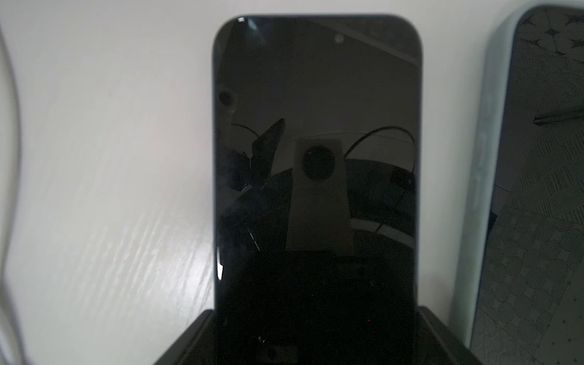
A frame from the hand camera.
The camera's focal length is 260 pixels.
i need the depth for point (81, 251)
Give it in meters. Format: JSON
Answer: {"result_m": 0.108}
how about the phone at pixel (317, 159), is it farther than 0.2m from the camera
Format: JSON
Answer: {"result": false}
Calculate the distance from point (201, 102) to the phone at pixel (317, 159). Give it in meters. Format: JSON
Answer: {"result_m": 0.050}
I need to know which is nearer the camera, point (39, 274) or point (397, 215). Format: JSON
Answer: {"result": "point (397, 215)"}
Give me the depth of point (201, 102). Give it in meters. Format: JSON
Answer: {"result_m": 0.101}
